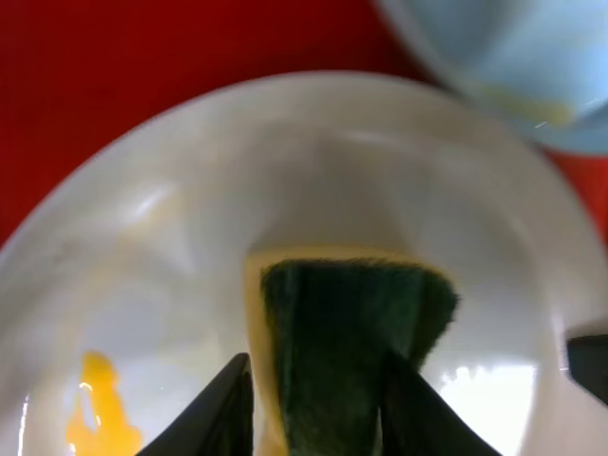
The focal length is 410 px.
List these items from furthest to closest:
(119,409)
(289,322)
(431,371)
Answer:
(431,371) > (119,409) > (289,322)

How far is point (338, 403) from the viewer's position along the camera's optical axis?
9.0 cm

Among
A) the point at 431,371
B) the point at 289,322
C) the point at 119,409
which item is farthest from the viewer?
the point at 431,371

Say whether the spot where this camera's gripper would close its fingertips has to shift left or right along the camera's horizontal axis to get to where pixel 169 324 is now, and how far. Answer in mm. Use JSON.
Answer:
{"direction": "left", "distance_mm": 39}

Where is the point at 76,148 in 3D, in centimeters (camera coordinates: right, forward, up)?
(-5.8, 10.8, 2.0)

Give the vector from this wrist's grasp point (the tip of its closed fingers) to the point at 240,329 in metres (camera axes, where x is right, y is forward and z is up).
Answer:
(-0.021, 0.023, 0.005)

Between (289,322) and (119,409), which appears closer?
(289,322)

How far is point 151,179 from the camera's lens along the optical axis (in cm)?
10.6

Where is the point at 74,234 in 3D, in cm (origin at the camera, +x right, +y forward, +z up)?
(-5.6, 10.3, -0.2)

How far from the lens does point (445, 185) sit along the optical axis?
0.442ft

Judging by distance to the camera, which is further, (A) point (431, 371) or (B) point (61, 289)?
(A) point (431, 371)

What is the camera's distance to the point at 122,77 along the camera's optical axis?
11.0cm

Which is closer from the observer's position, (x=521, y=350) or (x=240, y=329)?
(x=240, y=329)

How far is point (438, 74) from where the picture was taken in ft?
0.413

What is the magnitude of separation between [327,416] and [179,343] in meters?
0.047

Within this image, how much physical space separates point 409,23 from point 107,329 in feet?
0.404

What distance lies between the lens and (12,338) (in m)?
0.102

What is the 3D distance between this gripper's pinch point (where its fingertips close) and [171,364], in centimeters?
4.3

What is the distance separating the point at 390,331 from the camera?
0.091 m

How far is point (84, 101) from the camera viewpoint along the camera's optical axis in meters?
0.108

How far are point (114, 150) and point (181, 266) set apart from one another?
0.034 m

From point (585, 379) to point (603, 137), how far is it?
83mm

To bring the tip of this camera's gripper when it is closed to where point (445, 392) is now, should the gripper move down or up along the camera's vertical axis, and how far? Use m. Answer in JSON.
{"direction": "down", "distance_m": 0.022}

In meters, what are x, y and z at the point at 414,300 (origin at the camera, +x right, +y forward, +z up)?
(0.025, 0.092, -0.017)

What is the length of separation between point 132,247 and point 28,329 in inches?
1.22

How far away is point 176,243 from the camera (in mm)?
112

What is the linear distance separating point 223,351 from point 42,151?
0.231ft
